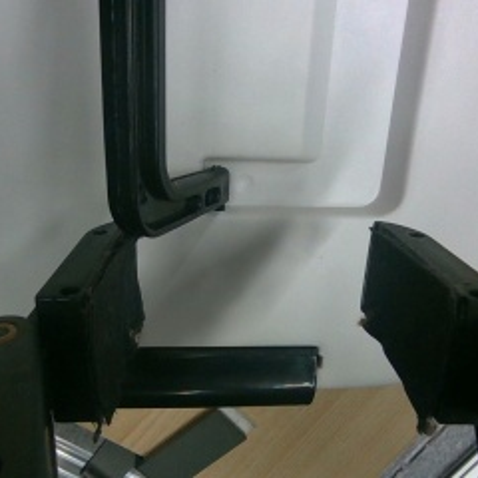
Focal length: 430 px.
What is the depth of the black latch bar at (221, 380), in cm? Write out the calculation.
True span ≈ 1.8 cm
Endpoints: (221, 347), (221, 405)
Span in pixels = 405 - 347 = 58 px
Depth = focal length × true span / span in pixels = 430 × 1.8 / 58 = 13.3 cm
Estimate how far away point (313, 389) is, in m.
0.140
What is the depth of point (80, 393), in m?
0.073
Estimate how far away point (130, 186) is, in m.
0.068
